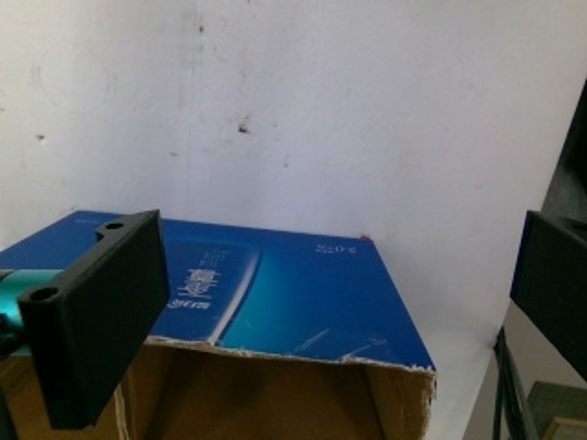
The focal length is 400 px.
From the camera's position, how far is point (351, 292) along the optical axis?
0.821 ft

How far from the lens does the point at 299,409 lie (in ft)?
0.923

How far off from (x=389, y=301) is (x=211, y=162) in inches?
6.92

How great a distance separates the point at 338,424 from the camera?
0.900ft

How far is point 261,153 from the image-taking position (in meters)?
0.320

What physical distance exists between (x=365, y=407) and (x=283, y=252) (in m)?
0.129

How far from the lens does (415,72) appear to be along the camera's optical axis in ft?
0.989

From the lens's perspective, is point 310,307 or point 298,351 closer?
point 298,351

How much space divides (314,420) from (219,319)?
0.404ft

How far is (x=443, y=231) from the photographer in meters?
0.348

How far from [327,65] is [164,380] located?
258 mm

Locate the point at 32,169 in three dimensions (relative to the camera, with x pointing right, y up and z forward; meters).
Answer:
(-0.208, 0.040, 0.320)

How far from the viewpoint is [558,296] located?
0.085 meters

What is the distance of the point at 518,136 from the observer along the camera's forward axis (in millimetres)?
320

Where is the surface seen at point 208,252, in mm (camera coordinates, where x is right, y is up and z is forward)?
(-60, -23, 285)

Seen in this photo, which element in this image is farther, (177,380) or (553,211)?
(553,211)

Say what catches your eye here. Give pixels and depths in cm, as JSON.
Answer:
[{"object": "blue box", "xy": [283, 294], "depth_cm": 23.9}]

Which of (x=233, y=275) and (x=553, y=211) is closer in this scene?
(x=233, y=275)
